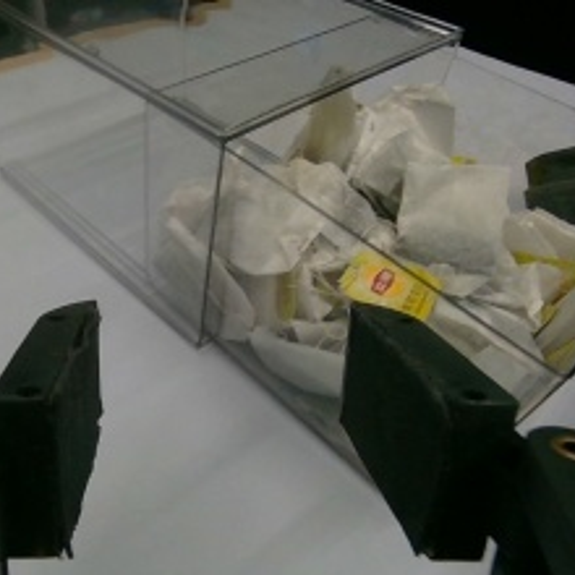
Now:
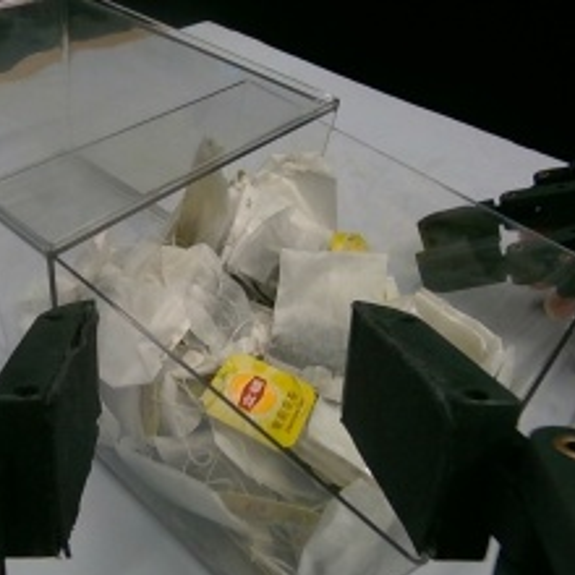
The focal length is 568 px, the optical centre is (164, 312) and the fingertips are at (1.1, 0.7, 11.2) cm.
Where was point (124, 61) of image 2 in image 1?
[244, 8]
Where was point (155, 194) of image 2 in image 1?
[304, 99]
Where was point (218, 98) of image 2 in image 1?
[343, 30]
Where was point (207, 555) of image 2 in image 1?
[330, 431]
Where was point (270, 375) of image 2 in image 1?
[397, 269]
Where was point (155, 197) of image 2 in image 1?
[298, 104]
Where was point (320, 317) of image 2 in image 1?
[443, 223]
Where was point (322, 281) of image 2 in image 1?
[445, 192]
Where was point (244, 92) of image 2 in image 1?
[368, 26]
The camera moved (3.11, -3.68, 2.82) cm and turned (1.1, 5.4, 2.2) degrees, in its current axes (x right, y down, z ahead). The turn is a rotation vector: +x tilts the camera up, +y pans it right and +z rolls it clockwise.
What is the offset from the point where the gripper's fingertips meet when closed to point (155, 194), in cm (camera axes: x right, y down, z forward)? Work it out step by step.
Match in image 1: (304, 99)
Lens distortion: small
Corrected for the turn = (304, 99) rotated by (-1.1, -5.4, -2.2) degrees = (240, 111)
Parallax in x = 240 - 155 = 85 px
Pixels from centre = 240 - 164 = 76 px
Depth = (focal length · move right - pixels from centre · move ahead) / parallax = (568 · 3.11 - 76 · 2.82) / 85 = (1766.48 - 214.32) / 85 = 1552.16 / 85 = 18.3 cm
Right of the camera = (x - centre x) · depth / focal length = (155 - 164) · 18.3 / 568 = -0.3 cm
Down from the camera = (y - centre y) · depth / focal length = (194 - 312) · 18.3 / 568 = -3.8 cm
From the fingertips = (right, down, depth) - fingertips = (-0.3, -3.8, 18.3) - (1.1, 0.7, 11.2) = (-1.4, -4.5, 7.1) cm
Between the fingers? no
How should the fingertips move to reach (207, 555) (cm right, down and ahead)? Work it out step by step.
Match in image 1: (330, 431)
Lens distortion: small
Corrected for the turn = (330, 431) rotated by (-1.1, -5.4, -2.2) degrees = (278, 434)
Parallax in y = 434 - 555 = -121 px
Pixels from centre = 434 - 312 = 122 px
Depth = (focal length · move down - pixels from centre · move ahead) / parallax = (568 · (-3.68) - 122 · 2.82) / (-121) = (-2090.24 - 344.04) / (-121) = -2434.28 / (-121) = 20.1 cm
Right of the camera = (x - centre x) · depth / focal length = (207 - 164) · 20.1 / 568 = 1.5 cm
Down from the camera = (y - centre y) · depth / focal length = (555 - 312) · 20.1 / 568 = 8.6 cm
From the fingertips = (right, down, depth) - fingertips = (1.5, 8.6, 20.1) - (1.1, 0.7, 11.2) = (0.4, 7.9, 8.9) cm
Between the fingers? no
